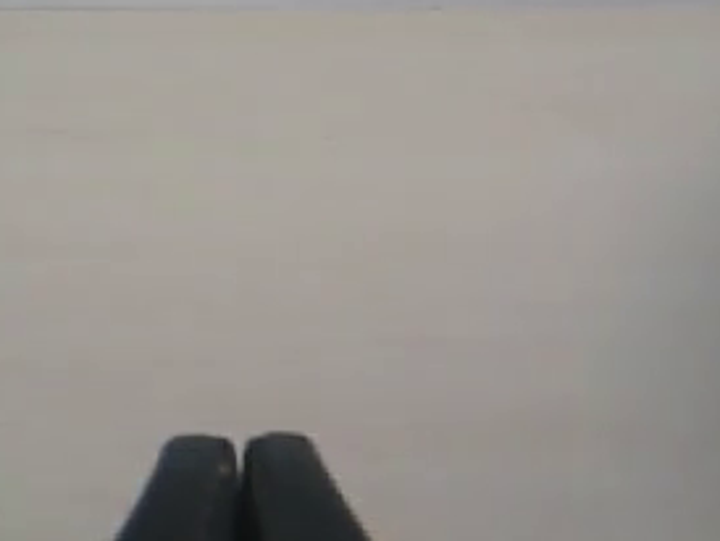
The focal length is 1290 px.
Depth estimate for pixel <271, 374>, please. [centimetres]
43.3 cm.
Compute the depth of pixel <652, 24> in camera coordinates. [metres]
0.691 m.
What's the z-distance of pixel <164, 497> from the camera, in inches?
4.0 in.
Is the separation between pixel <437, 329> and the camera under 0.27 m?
No.
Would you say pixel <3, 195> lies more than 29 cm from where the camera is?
Yes.
